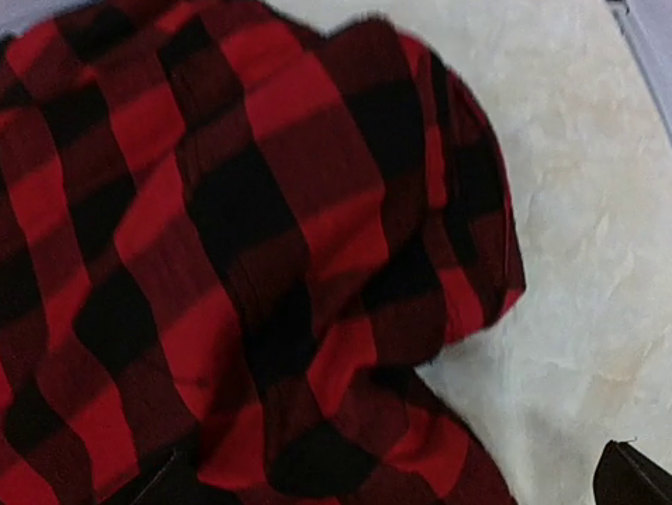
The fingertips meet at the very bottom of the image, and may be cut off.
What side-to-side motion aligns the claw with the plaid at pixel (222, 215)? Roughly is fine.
7 cm to the left

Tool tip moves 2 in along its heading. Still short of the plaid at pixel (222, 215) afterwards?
Yes

